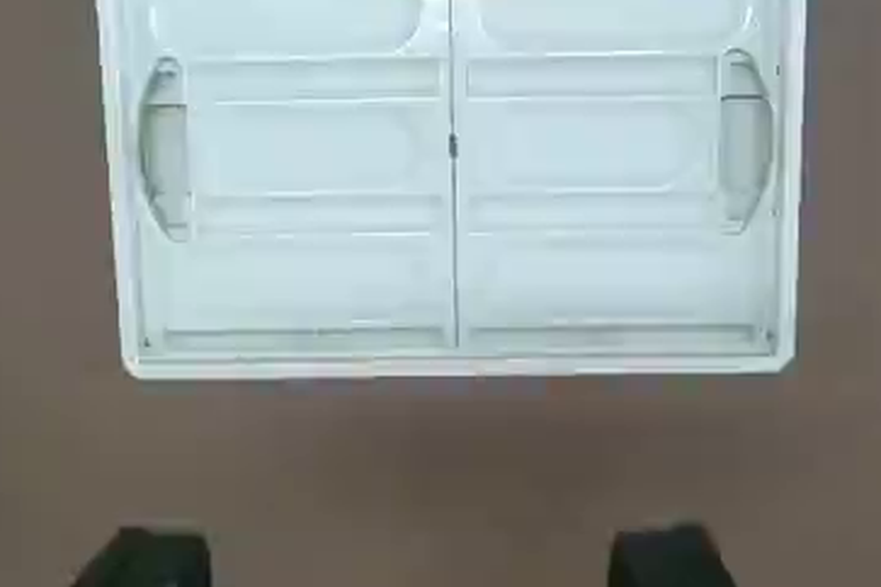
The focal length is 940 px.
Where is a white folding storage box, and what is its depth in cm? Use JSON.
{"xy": [423, 141], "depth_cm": 57.3}
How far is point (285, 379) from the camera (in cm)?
62.4
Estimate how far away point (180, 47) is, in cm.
56.5
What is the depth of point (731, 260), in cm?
58.1
